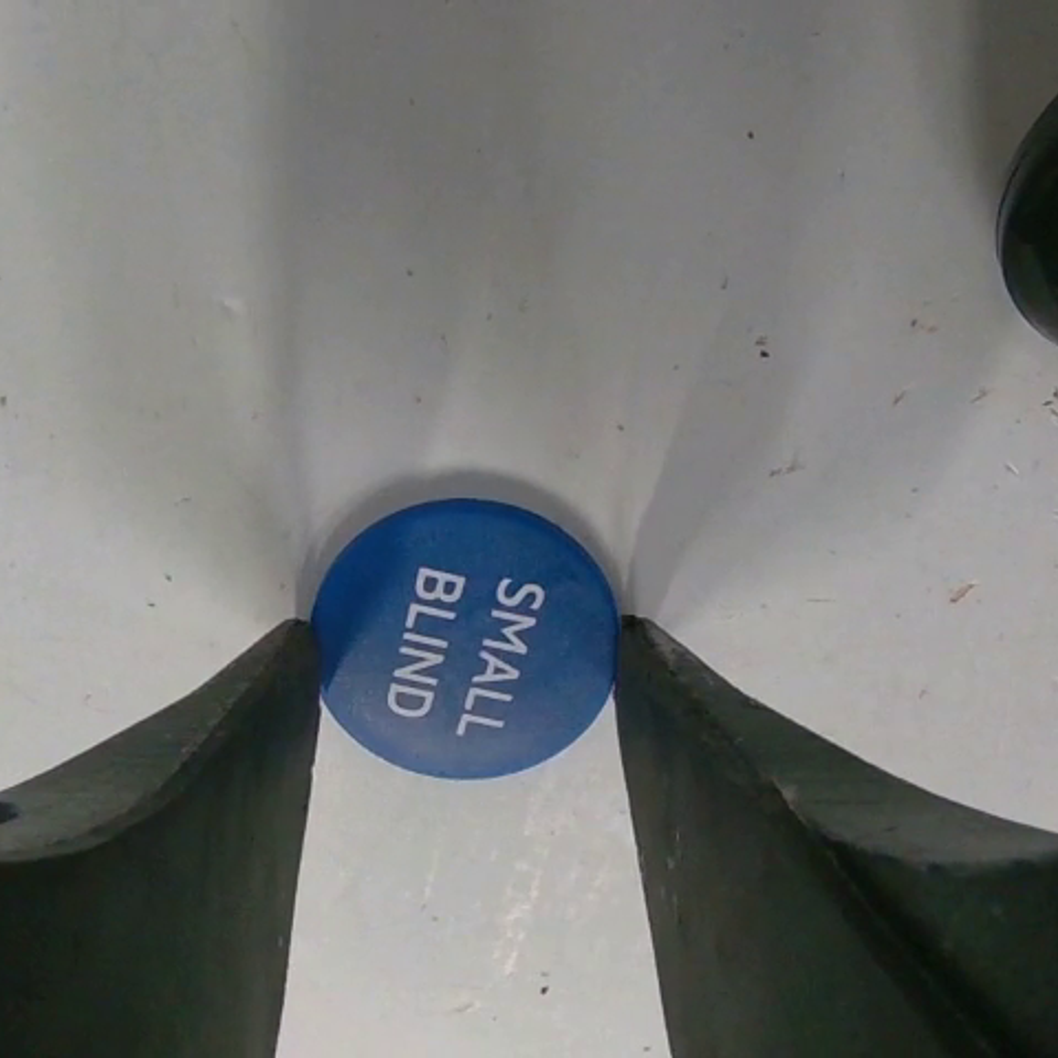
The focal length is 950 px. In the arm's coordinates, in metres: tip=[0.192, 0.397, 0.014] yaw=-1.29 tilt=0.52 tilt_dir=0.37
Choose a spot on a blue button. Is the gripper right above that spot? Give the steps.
Blue button: at (466, 607)
Where the gripper would land: (467, 641)
Gap right in the image ≈ 0.000 m
Gap up in the image ≈ 0.007 m
Image right, in the arm's axes = (cos(yaw), sin(yaw)) = (cos(-1.29), sin(-1.29)) = (0.277, -0.961)
Image up, in the arm's axes = (-sin(yaw), cos(yaw)) = (0.961, 0.277)
Move = gap right × image right + gap up × image up = 0.000 × (0.277, -0.961) + 0.007 × (0.961, 0.277) = (0.007, 0.002) m
New position = tip + move = (0.192, 0.397) + (0.007, 0.002) = (0.199, 0.399) m
Distance to move = √(0.007² + 0.002²) = 0.007 m
Lined up (within 0.02 m)? 0.007 < 0.02, so yes
